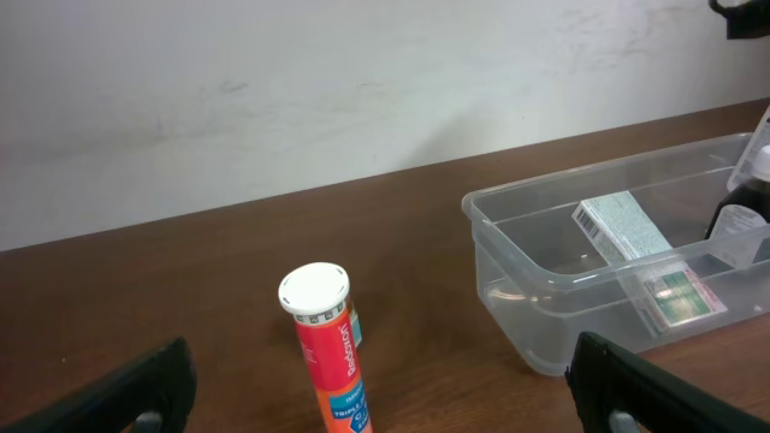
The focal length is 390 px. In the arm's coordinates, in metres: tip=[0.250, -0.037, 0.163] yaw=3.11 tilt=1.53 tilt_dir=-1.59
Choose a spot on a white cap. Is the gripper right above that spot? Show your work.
White cap: pixel (314, 288)
Where the gripper would land: below the image
Offset right in the image ≈ -0.038 m
Offset up in the image ≈ 0.079 m
Image right, in the arm's axes = (cos(yaw), sin(yaw)) = (cos(3.11), sin(3.11)) = (-1.000, 0.032)
Image up, in the arm's axes = (-sin(yaw), cos(yaw)) = (-0.032, -1.000)
Move = offset right · image right + offset up · image up = -0.038 · (-1.000, 0.032) + 0.079 · (-0.032, -1.000) = (0.035, -0.080) m
Goal = tip + move = (0.250, -0.037) + (0.035, -0.080) = (0.285, -0.117) m
Length of the move = √(0.035² + (-0.080)²) = 0.087 m
Lined up (within 0.02 m)? 0.087 ≥ 0.02, so no
